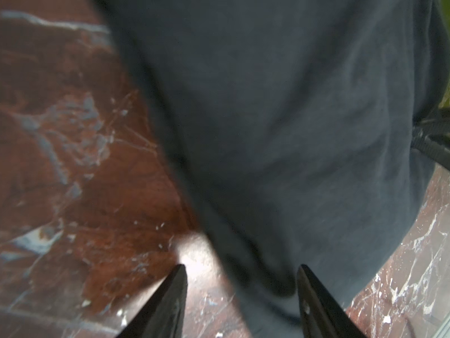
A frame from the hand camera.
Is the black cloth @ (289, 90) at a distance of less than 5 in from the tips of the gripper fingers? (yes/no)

Yes.

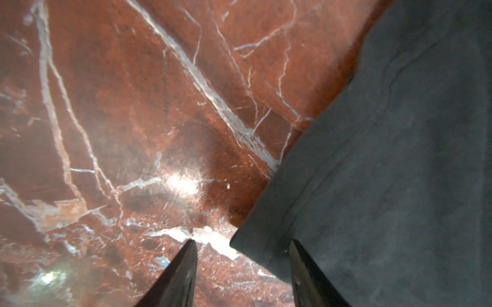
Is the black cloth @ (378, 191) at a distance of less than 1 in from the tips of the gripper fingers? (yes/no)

No.

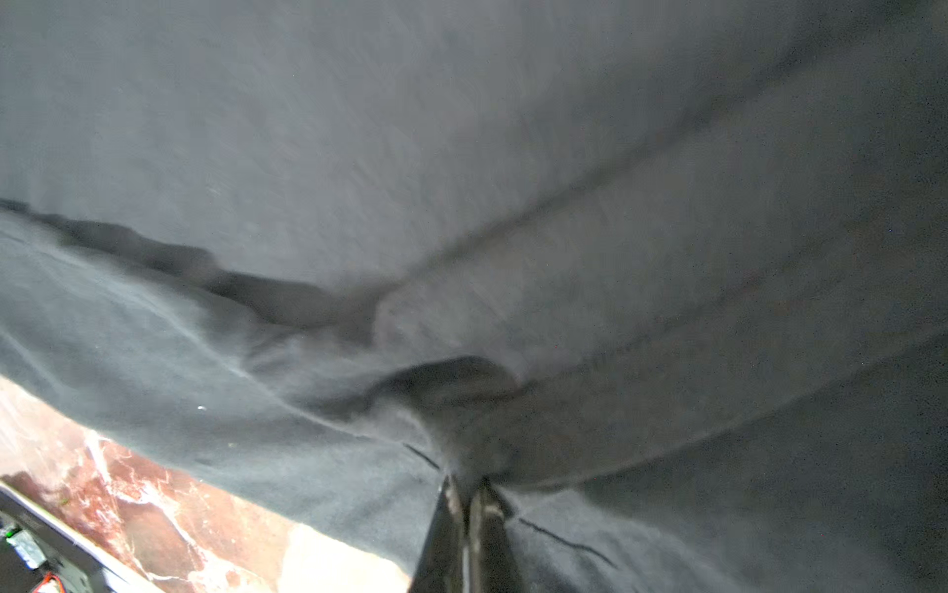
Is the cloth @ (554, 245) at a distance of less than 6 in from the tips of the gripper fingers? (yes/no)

Yes.

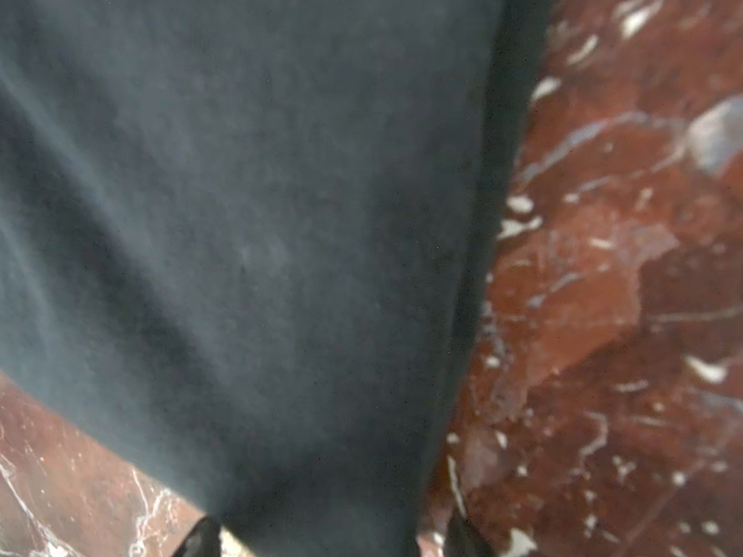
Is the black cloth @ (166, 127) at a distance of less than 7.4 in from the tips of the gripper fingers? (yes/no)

Yes.

